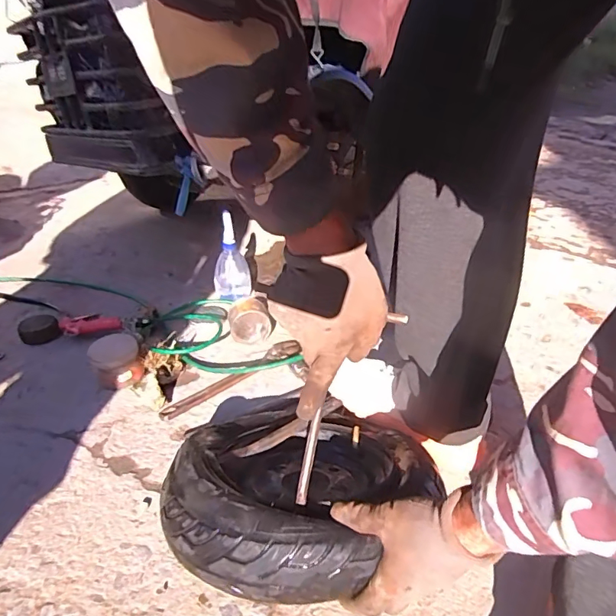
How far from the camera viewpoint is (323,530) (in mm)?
415

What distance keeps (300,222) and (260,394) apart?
51.7cm

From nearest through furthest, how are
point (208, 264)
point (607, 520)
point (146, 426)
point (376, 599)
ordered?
point (607, 520)
point (376, 599)
point (146, 426)
point (208, 264)

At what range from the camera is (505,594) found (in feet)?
1.71

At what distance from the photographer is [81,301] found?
3.615ft

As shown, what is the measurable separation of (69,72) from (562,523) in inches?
43.70

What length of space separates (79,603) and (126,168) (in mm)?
773

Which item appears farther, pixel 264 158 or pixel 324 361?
pixel 324 361

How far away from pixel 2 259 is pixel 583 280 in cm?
155.9

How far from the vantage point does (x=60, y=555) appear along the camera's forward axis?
0.56 m

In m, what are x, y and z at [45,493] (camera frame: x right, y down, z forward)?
(-0.365, 0.259, 0.642)

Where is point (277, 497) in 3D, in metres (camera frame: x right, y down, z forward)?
(-0.036, 0.225, 0.540)

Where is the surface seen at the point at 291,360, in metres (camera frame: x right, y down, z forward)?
(-0.030, 0.099, 0.861)

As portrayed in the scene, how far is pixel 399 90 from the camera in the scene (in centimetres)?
47.5

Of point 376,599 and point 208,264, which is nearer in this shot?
point 376,599

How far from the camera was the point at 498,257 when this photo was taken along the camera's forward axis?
0.54 metres

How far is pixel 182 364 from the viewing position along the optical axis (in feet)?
2.88

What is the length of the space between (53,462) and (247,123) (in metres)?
0.61

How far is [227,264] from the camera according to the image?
1087 mm

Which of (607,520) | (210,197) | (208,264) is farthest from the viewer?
(210,197)

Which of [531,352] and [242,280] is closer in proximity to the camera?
[531,352]

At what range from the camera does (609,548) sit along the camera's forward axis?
0.866ft
